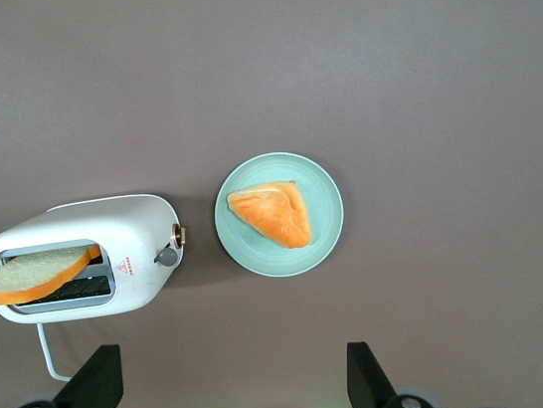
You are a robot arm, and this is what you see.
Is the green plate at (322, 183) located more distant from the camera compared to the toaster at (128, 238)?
Yes.

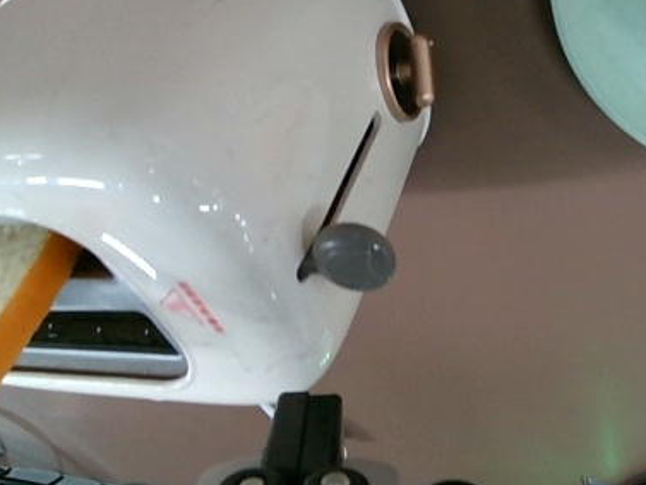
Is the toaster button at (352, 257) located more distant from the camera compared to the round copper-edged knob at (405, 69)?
No.

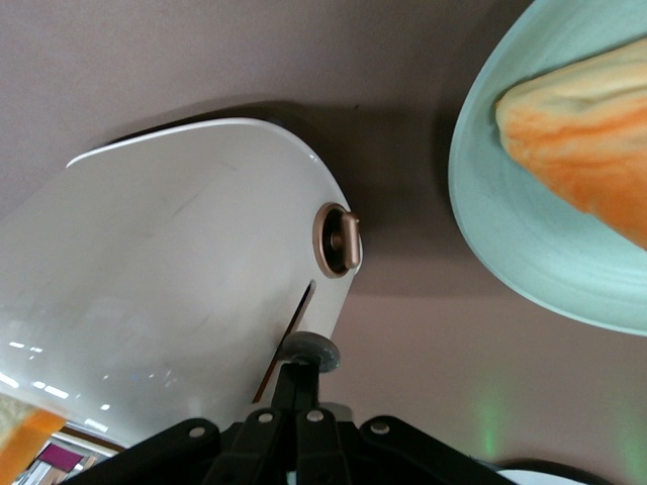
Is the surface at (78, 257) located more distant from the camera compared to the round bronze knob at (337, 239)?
No.

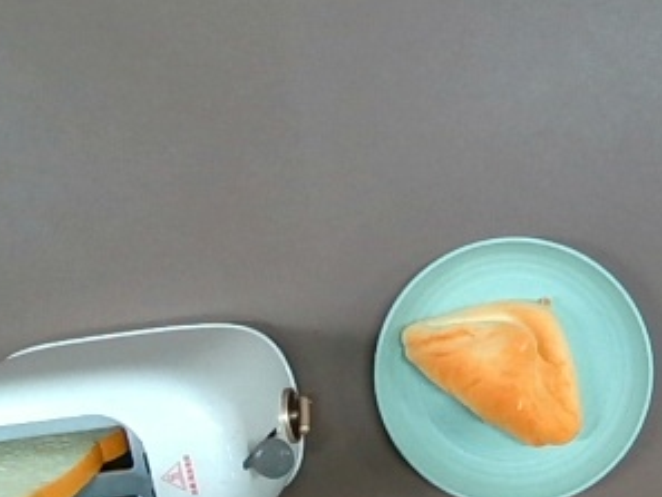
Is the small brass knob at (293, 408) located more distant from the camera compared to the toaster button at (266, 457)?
Yes.

